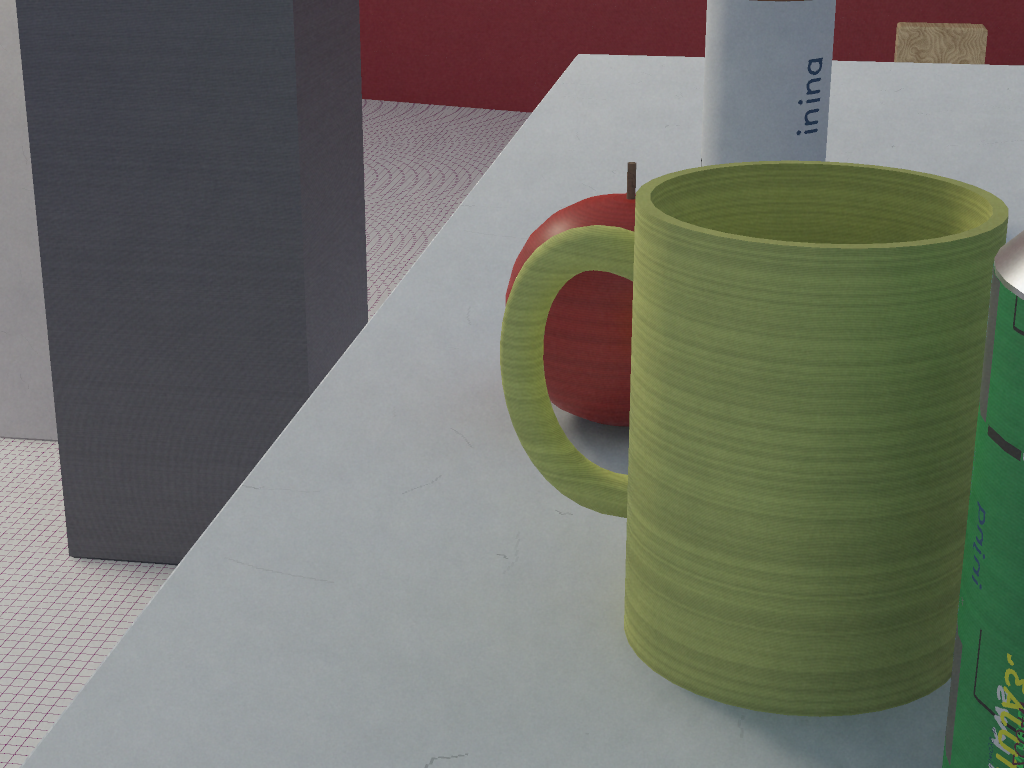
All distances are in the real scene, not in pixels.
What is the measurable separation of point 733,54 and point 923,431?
41.0 cm

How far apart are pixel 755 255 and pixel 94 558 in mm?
1639

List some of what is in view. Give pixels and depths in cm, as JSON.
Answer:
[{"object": "mug", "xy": [784, 423], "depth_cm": 31.9}]

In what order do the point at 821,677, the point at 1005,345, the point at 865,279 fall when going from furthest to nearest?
the point at 821,677 → the point at 865,279 → the point at 1005,345

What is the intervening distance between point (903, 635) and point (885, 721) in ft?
0.057

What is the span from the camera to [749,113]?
709mm

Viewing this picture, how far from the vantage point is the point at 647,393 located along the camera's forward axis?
34.1 centimetres

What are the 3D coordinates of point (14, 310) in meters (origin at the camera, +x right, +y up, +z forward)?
(-0.625, 0.092, 2.127)

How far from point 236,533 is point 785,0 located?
1.243ft

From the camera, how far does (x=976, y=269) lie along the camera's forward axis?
12.52 inches

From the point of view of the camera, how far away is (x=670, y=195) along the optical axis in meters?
0.360

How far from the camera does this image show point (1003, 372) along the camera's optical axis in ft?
0.840

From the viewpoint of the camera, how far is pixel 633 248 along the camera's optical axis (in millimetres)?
361

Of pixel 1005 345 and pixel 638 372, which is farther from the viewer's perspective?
pixel 638 372

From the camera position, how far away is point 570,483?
0.386m

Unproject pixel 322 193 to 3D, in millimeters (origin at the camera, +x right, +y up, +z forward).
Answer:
(-197, 198, 1756)

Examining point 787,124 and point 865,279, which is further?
point 787,124

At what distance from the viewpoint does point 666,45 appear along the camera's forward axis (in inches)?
161.98
